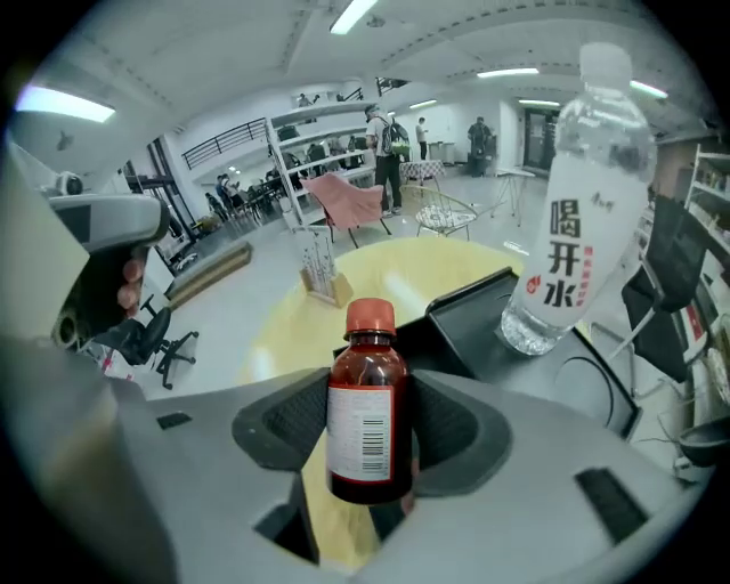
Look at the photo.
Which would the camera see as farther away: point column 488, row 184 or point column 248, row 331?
Point column 488, row 184.
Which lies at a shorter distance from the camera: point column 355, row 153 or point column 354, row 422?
Point column 354, row 422.
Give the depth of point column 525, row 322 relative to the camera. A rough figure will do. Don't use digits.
Thirteen centimetres.
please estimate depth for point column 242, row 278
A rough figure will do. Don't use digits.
Two hundred twelve centimetres.
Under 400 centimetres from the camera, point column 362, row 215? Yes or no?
Yes.
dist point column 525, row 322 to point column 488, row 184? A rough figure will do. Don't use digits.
Four hundred sixty centimetres.
